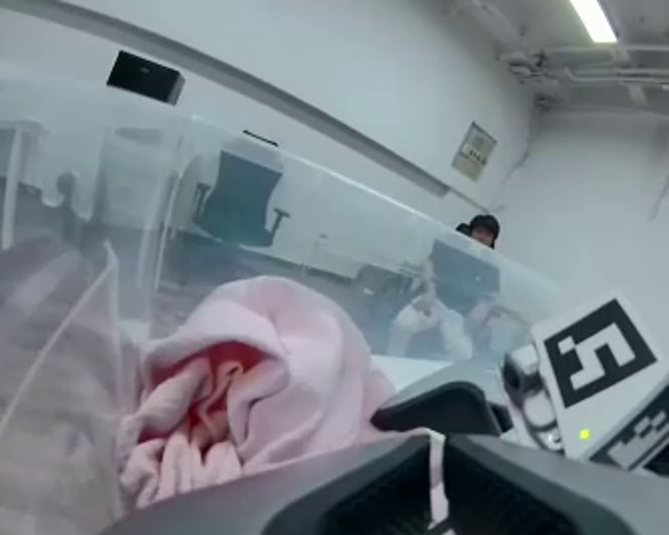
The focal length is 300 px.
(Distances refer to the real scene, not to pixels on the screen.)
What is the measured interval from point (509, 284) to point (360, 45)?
2725mm

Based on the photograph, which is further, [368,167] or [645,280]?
[368,167]

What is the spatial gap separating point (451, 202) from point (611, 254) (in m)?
1.796

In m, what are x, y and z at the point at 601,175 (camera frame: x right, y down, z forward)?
(2.500, -0.962, 2.122)

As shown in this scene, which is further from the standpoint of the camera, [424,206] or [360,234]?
[424,206]

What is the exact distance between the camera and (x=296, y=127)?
2579mm

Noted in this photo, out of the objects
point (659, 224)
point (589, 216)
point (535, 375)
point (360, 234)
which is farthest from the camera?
point (589, 216)

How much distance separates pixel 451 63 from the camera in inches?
98.41

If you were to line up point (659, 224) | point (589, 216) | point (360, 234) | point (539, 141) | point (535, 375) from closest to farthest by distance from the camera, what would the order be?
point (535, 375) < point (360, 234) < point (659, 224) < point (589, 216) < point (539, 141)

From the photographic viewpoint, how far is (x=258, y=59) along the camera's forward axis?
222.2cm

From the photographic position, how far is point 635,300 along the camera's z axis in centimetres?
165.5

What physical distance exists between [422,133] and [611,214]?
198.7cm

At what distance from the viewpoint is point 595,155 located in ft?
7.238

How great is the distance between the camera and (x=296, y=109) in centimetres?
251.3

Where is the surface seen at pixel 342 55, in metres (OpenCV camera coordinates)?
(-0.032, -1.767, 2.327)

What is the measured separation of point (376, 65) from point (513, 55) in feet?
4.585

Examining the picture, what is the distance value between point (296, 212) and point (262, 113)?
2.583 m

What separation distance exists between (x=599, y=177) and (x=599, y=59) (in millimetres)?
1182

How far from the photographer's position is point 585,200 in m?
2.241

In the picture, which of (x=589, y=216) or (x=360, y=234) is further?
(x=589, y=216)

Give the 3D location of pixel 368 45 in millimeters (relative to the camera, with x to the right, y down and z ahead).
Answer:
(176, -1904, 2321)

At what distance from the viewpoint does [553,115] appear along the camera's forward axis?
2737 mm

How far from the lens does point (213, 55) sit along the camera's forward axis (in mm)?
2135
